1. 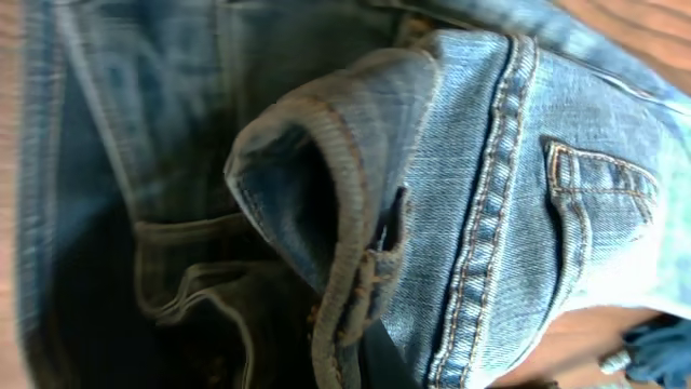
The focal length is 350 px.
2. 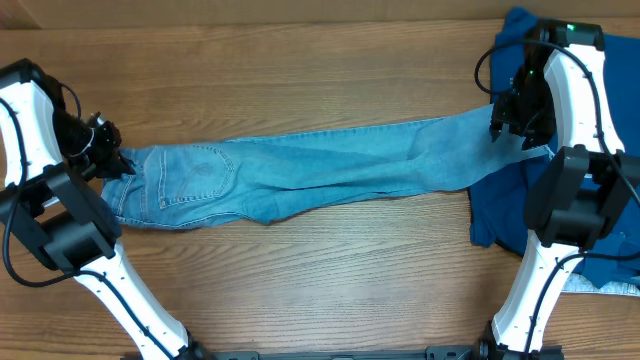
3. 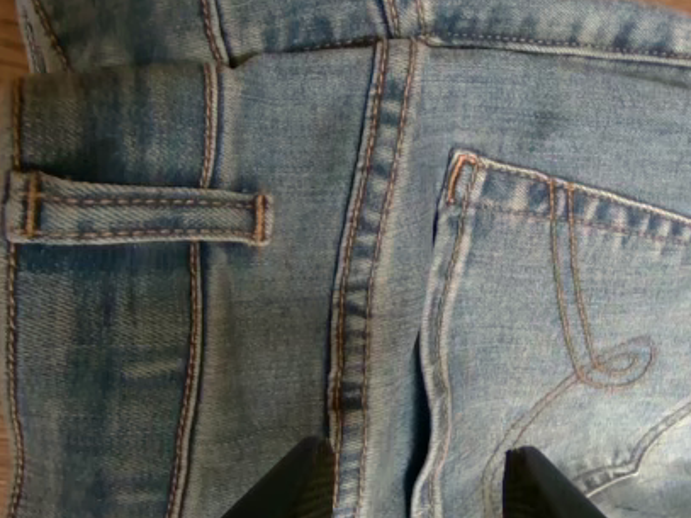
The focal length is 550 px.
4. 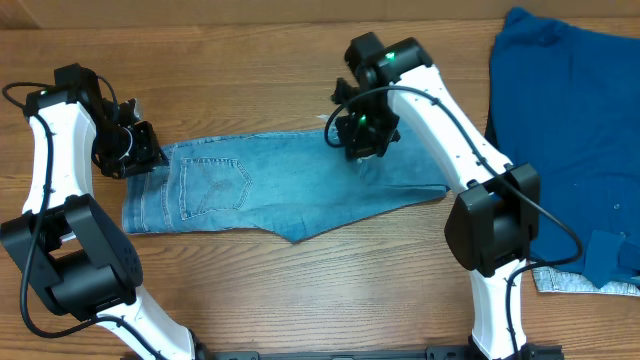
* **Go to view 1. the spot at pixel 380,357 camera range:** 6 centimeters
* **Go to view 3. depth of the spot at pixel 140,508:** 13 centimeters
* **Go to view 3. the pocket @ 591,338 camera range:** 18 centimeters
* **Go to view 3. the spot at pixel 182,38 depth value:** 13 centimeters
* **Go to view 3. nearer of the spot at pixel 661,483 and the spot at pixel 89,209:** The spot at pixel 89,209
